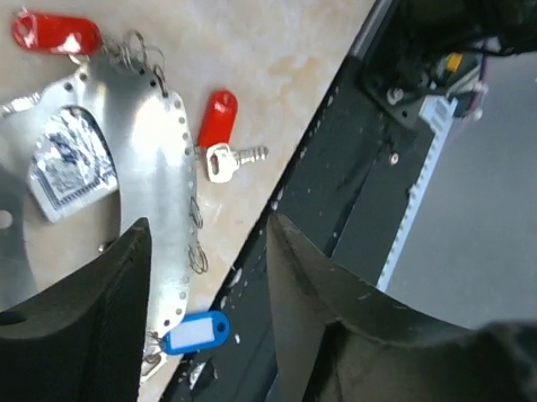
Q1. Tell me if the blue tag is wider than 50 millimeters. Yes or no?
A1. No.

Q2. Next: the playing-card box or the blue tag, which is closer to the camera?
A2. The playing-card box.

